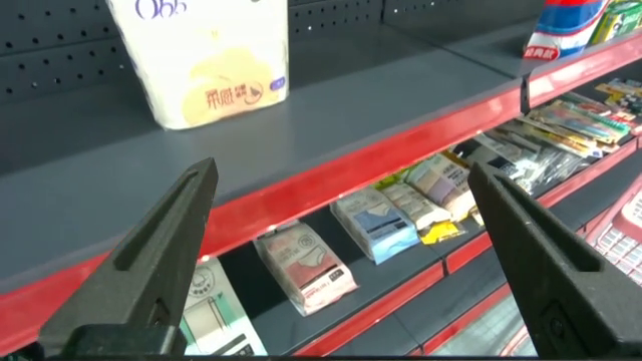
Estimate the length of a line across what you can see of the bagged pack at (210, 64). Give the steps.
Physical size ≈ 15.9 cm
Endpoints: (133, 64), (287, 64)
Size in the image = 287 - 133 = 154 px
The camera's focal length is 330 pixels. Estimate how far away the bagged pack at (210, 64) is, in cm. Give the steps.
Distance from the camera = focal length × physical size / size in the image = 330 × 15.9 / 154 = 34.1 cm
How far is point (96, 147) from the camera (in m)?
0.349
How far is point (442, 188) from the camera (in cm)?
81.3
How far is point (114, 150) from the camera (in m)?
0.346
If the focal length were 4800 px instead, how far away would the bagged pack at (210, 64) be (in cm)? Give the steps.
Distance from the camera = focal length × physical size / size in the image = 4800 × 15.9 / 154 = 495.6 cm
